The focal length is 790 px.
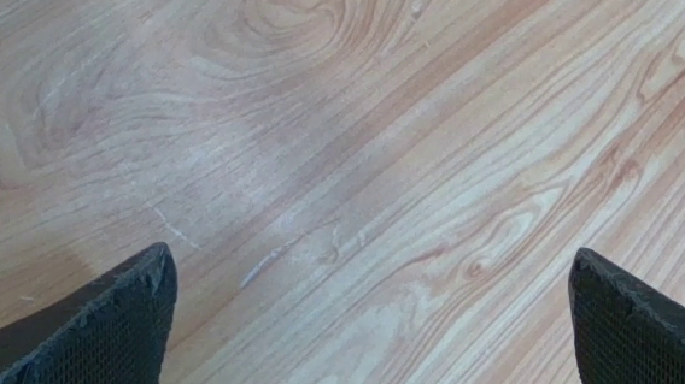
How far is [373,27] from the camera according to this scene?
213 millimetres

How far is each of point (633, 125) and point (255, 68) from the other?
139 millimetres

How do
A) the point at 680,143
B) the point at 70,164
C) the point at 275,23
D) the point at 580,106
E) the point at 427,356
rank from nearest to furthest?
the point at 70,164 → the point at 275,23 → the point at 427,356 → the point at 580,106 → the point at 680,143

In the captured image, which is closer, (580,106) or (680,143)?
(580,106)

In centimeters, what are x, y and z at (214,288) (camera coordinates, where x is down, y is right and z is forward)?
(2.3, -3.1, 19.0)

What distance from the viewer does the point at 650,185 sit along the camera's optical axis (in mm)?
267

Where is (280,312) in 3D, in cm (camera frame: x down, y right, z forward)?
(3.0, -1.5, 19.8)

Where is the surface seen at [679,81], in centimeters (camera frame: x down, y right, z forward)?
(-4.0, 12.1, 27.5)

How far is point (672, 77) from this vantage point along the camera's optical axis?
10.78 inches

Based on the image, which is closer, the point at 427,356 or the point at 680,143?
the point at 427,356

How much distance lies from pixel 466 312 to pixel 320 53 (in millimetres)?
85

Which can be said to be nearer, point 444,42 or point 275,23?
point 275,23

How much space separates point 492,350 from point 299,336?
0.210 ft

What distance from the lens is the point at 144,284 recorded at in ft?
0.42

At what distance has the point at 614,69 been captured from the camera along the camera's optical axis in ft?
0.85

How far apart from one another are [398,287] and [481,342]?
0.03 meters

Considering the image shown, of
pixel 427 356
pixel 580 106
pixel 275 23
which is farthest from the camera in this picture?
pixel 580 106

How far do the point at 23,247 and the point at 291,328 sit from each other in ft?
0.22

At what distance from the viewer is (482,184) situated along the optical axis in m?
0.23

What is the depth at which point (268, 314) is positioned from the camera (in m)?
0.20

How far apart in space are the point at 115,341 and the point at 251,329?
7.9cm

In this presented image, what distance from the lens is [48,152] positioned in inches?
6.79

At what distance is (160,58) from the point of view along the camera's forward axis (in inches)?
7.27
